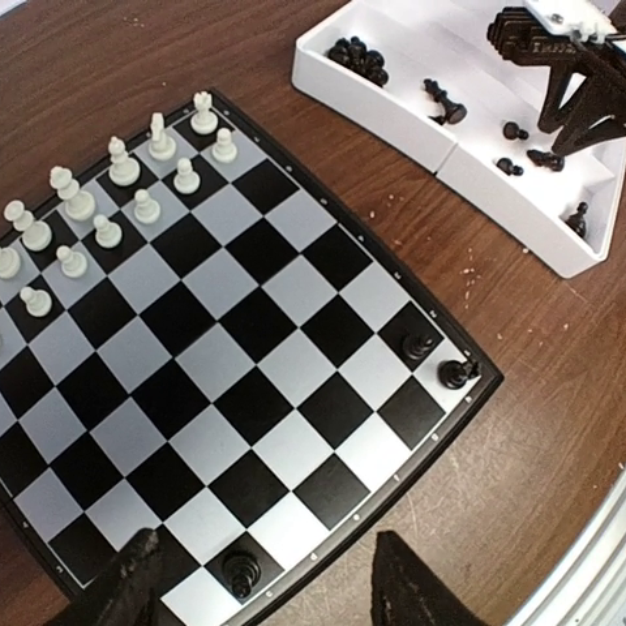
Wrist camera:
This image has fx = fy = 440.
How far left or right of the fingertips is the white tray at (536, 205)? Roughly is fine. Right by 179 millimetres.
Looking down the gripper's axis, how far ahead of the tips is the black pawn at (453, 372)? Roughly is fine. 141 millimetres.
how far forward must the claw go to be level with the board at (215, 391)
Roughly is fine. 134 millimetres.
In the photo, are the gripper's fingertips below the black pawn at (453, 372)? Yes.
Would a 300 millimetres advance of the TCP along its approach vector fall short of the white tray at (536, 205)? No.
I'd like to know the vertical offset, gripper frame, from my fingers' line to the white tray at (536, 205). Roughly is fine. Up by 58 millimetres.
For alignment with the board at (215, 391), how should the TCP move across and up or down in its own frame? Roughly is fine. Left by 28 millimetres, down by 41 millimetres.
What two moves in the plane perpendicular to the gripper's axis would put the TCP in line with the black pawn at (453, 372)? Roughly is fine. Right by 106 millimetres, down by 34 millimetres.
